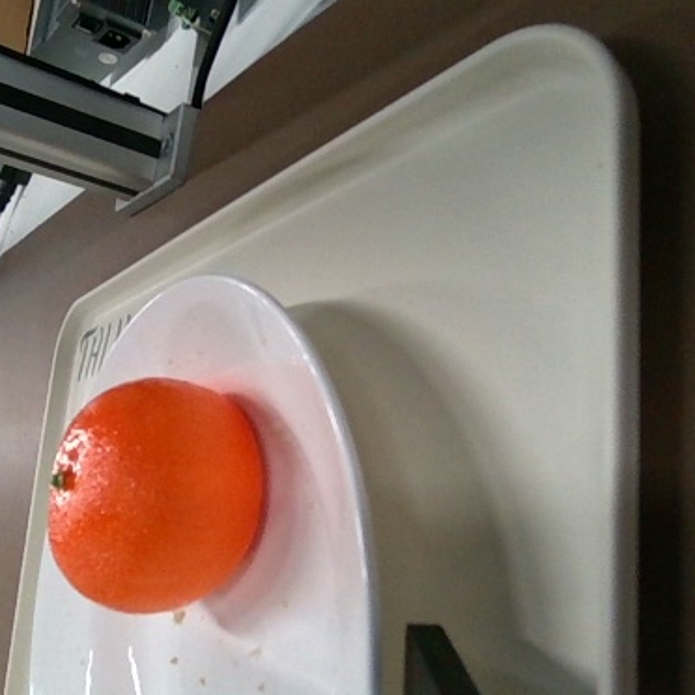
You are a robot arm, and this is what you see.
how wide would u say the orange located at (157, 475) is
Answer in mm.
64

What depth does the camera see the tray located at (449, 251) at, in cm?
19.0

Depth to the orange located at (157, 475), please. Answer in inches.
8.0

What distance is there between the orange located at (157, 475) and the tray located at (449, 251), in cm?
10.0

